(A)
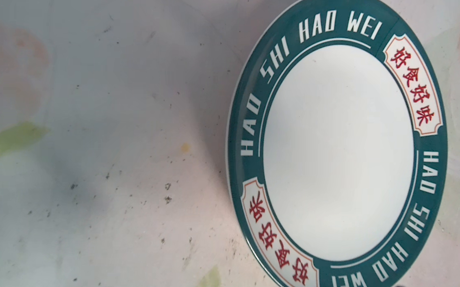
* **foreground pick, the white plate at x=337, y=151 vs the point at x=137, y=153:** the point at x=137, y=153
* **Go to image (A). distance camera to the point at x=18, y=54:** 12.3 cm
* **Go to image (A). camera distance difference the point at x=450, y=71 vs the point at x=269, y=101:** 8.8 cm
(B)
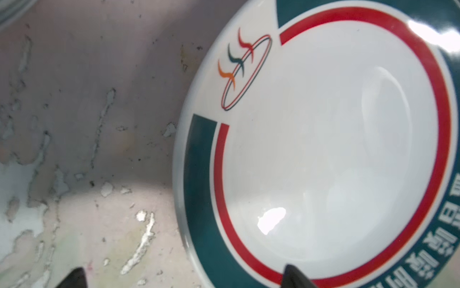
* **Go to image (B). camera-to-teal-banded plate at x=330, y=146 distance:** 16.8 cm
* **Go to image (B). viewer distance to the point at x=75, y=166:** 11.9 cm
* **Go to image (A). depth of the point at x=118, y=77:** 13.7 cm
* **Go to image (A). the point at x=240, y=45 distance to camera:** 16.1 cm
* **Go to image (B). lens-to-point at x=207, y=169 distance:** 12.6 cm
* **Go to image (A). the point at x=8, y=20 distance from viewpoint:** 12.2 cm
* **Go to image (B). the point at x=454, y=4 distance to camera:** 14.8 cm
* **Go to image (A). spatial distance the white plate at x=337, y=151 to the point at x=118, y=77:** 14.1 cm
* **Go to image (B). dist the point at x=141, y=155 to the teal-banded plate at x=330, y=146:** 11.9 cm
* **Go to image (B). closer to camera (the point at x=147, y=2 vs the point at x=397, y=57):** the point at x=147, y=2
